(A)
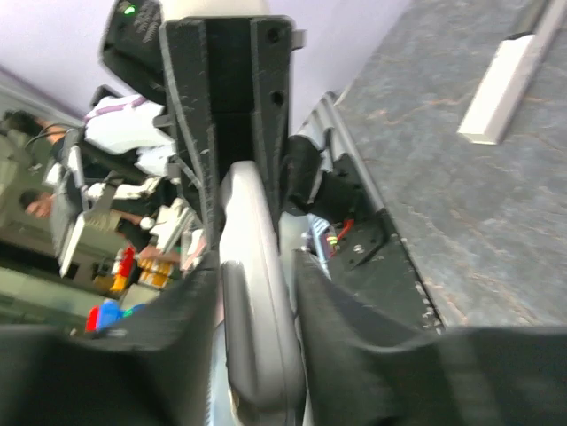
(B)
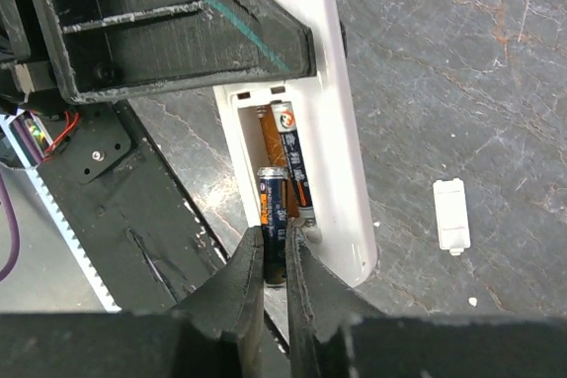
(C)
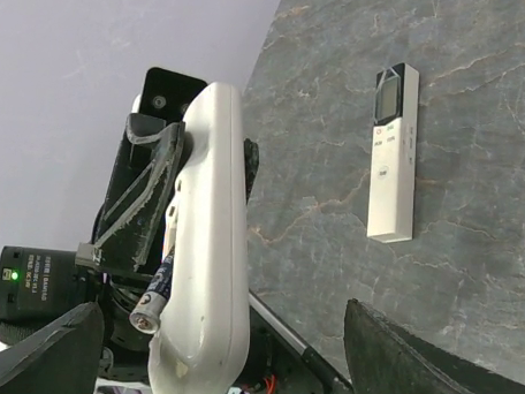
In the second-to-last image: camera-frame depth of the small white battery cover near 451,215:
35 centimeters
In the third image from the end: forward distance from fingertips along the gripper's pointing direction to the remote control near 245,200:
3 centimeters
